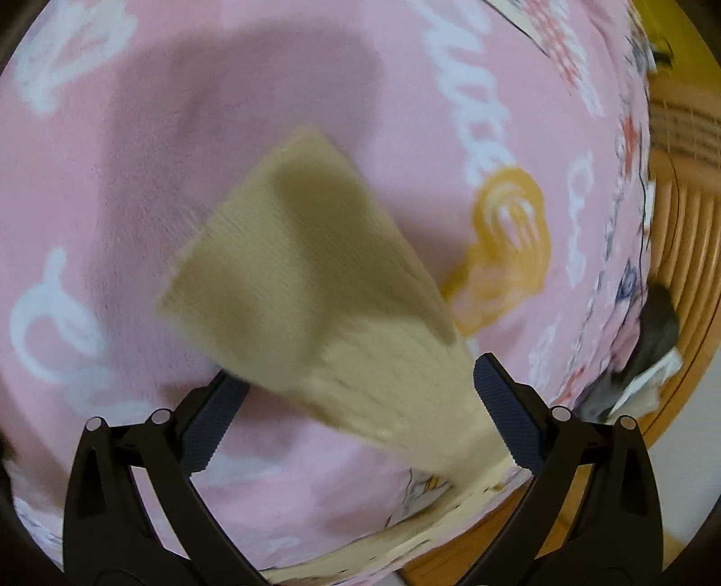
| nearest to cam (pixel (531, 329)|pixel (374, 165)) | pixel (374, 165) |
| pixel (311, 119) to pixel (508, 97) dist | 3.9 in |
| distance camera to pixel (264, 60) | 2.1 in |
| pixel (508, 97) depth (from camera) | 3.8 in |
| excess range of pixel (398, 213) relative to pixel (311, 119) | 1.1 in |
| depth of pixel (496, 167) | 4.3 in |
